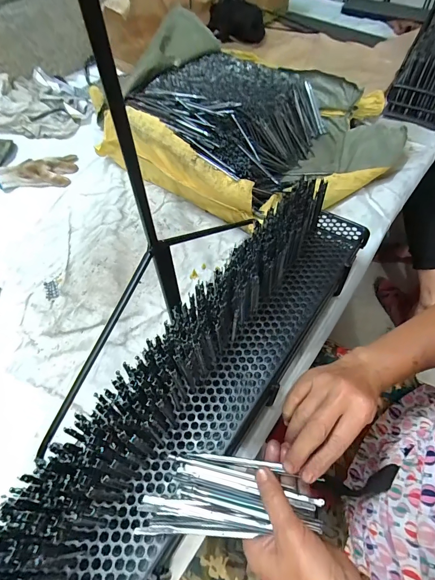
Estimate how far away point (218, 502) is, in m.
0.290
